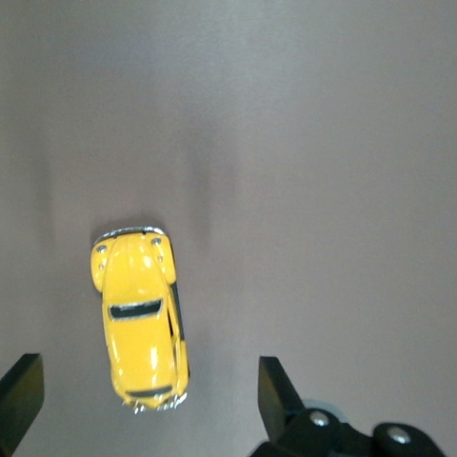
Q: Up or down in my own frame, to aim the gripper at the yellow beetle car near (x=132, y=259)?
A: up
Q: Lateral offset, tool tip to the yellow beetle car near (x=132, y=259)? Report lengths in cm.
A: left 1.3
